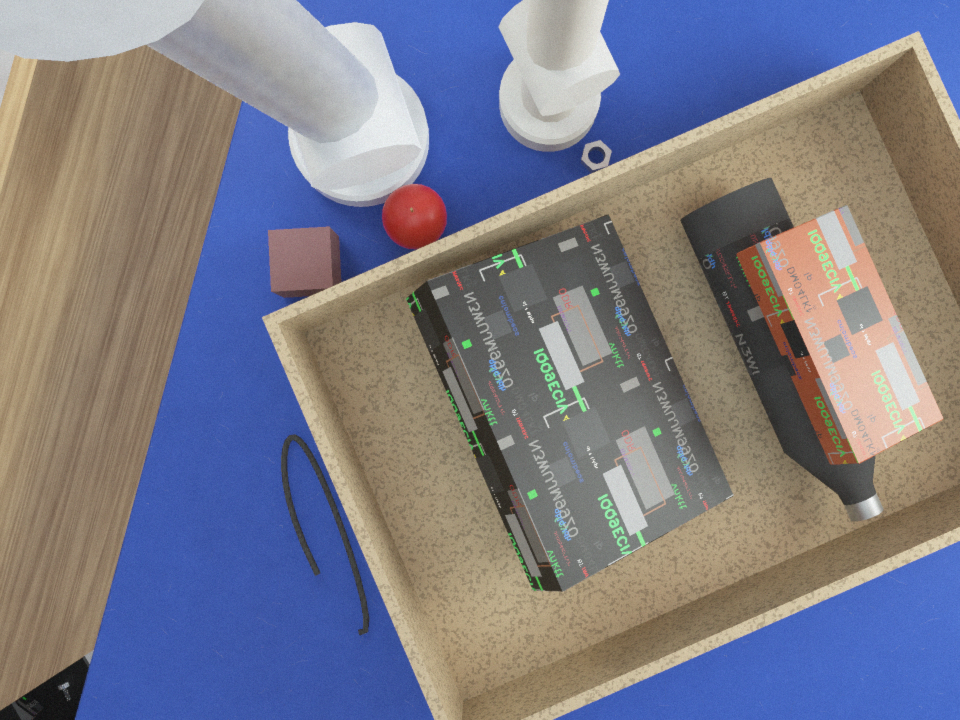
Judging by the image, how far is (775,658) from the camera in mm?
919

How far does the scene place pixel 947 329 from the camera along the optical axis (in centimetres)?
92.6

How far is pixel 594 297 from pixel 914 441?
34.3 centimetres

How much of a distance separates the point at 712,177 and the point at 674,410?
23.5cm

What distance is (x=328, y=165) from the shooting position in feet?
2.606

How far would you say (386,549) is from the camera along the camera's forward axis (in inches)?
33.91

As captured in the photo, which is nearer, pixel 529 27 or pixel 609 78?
pixel 529 27

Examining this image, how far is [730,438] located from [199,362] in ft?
1.676

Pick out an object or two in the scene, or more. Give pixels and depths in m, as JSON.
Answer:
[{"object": "nut", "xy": [600, 148], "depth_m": 0.927}]

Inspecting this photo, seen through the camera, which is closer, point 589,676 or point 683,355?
point 589,676

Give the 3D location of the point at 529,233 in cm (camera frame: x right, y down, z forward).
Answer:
(4.7, -12.0, 92.7)

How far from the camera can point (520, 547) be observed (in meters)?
0.830

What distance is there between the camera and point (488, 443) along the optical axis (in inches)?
31.90

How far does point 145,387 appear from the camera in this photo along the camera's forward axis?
1300mm

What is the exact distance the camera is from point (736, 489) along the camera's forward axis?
922 millimetres

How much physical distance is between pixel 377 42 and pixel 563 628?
553 mm

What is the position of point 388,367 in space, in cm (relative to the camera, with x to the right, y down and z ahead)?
(-8.7, 0.7, 92.9)

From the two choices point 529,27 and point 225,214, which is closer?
point 529,27
